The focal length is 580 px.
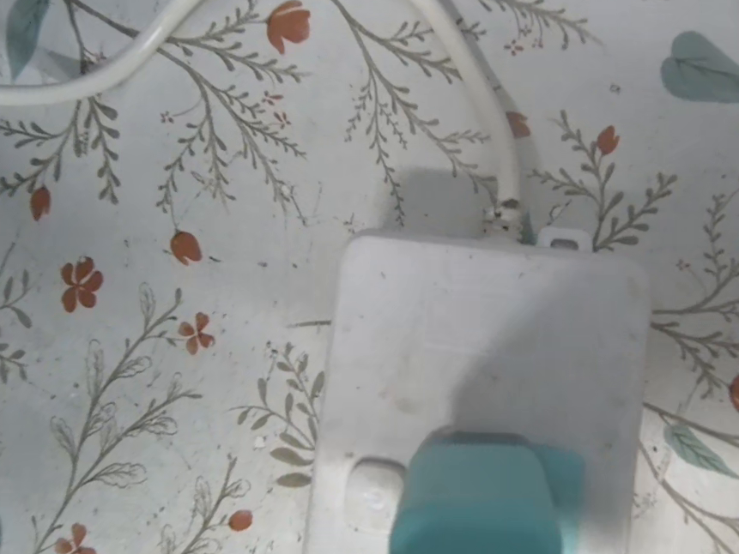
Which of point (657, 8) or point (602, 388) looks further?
point (657, 8)

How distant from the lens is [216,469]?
0.192 m

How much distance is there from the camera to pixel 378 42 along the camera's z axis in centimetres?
18.5

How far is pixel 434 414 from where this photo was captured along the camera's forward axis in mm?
139

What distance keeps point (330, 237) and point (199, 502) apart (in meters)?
0.087

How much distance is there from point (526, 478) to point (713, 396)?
0.086 meters

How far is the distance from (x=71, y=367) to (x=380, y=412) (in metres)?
0.120

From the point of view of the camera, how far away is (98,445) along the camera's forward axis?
0.207 meters

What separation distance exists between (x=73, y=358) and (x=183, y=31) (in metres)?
0.107

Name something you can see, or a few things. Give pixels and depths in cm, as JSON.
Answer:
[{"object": "smooth floral mat", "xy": [39, 315], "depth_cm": 21.9}]

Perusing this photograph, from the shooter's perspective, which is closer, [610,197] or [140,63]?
[610,197]

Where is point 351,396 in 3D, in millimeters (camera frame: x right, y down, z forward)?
(-3, 28, 147)

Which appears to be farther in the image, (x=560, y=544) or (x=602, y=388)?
(x=602, y=388)

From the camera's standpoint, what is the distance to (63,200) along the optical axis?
219 mm

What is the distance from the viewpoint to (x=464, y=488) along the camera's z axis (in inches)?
3.52

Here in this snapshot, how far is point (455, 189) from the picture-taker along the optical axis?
0.173 metres

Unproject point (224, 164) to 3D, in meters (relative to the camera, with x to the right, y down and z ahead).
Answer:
(-0.044, -0.034, 0.200)

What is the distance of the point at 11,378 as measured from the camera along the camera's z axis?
0.723 feet
